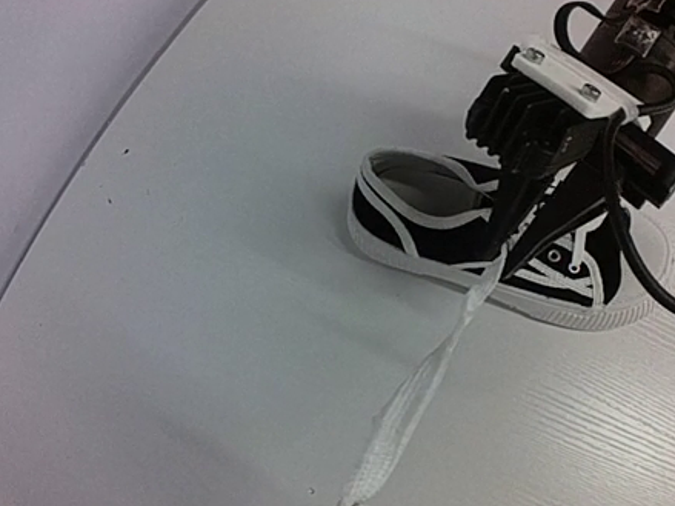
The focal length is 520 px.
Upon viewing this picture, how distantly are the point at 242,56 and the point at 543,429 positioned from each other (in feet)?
1.43

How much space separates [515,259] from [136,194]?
357 millimetres

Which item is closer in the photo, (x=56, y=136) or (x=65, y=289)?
(x=65, y=289)

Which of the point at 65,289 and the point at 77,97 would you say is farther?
the point at 77,97

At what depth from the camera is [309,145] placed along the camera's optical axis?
0.45 m

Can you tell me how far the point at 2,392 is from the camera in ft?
1.41

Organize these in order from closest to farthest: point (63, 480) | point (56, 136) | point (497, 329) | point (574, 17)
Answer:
1. point (497, 329)
2. point (63, 480)
3. point (574, 17)
4. point (56, 136)

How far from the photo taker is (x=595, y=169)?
213 millimetres

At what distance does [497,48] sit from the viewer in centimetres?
44.9

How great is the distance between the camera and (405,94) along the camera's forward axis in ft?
1.48

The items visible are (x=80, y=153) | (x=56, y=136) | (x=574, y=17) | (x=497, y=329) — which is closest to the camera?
(x=497, y=329)

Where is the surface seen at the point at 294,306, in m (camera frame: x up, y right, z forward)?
(-0.041, -0.033, 0.402)

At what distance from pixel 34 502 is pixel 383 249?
386mm

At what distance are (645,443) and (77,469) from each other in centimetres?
45.7

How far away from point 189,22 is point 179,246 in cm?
27.3

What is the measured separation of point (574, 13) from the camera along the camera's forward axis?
448 millimetres

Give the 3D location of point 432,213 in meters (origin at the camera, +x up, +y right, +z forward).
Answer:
(0.028, 0.066, 0.361)

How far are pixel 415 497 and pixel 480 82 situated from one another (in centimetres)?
34.7

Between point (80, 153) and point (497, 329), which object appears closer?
point (497, 329)

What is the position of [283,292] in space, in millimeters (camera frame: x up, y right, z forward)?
(-31, -42, 408)

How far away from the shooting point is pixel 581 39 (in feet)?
1.43

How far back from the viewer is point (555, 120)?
6.17 inches

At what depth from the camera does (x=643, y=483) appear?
30.6 cm
